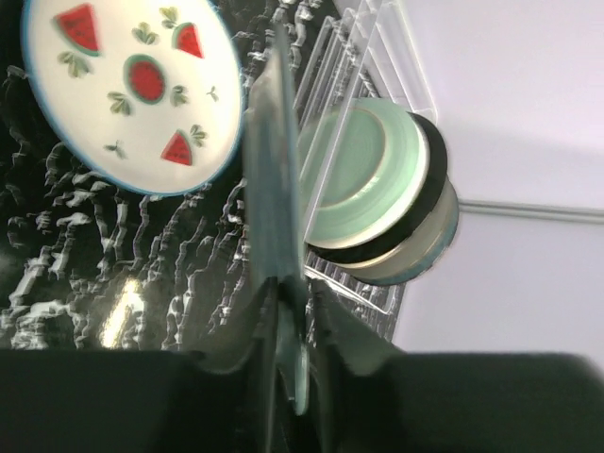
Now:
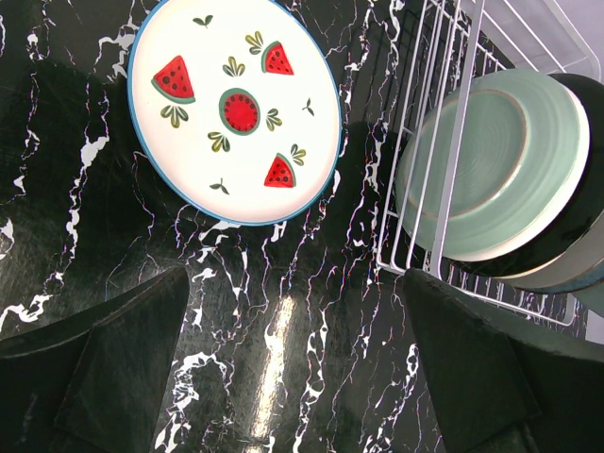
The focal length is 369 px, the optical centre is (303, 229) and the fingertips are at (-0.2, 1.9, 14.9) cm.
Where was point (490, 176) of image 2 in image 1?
[353, 178]
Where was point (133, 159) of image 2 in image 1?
[6, 76]
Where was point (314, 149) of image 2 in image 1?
[213, 134]
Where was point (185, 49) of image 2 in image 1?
out of view
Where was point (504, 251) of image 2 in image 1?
[353, 242]
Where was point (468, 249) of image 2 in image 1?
[326, 237]
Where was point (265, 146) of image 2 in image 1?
[167, 120]
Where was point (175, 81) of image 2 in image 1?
[79, 28]
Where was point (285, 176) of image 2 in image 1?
[183, 154]
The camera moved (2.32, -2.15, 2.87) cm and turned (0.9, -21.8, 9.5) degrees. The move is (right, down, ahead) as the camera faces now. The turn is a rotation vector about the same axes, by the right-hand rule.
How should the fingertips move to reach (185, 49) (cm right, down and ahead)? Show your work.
Match in image 1: out of view, so can't triangulate
Depth by eye ≈ 29.5 cm
Right of the camera ≈ -9.5 cm
Down from the camera ≈ -14.6 cm
From the fingertips = (right, down, depth) − fingertips = (-9.5, -14.6, 29.5) − (-0.2, 1.9, 14.9) = (-9.3, -16.5, 14.6) cm
Between the fingers? no
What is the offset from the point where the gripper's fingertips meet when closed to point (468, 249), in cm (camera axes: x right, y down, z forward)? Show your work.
Match in image 1: (326, 237)
Lens distortion: small
Without the rotation = (326, 237) rotated by (-0.9, 21.8, -9.5) degrees = (479, 227)
Parallax in y = 227 − 249 = -22 px
Pixels from centre = 227 − 229 = -2 px
Depth = (focal length × move down − pixels from centre × move ahead) / parallax = (369 × (-2.15) − (-2) × 2.87) / (-22) = (-793.35 − (-5.74)) / (-22) = -787.61 / (-22) = 35.8 cm
Right of the camera = (x − centre x) × depth / focal length = (468 − 303) × 35.8 / 369 = 16.0 cm
Down from the camera = (y − centre y) × depth / focal length = (249 − 229) × 35.8 / 369 = 1.9 cm
From the fingertips = (right, down, depth) − fingertips = (16.0, 1.9, 35.8) − (-0.2, 1.9, 14.9) = (16.2, 0.0, 20.9) cm
Between the fingers? no
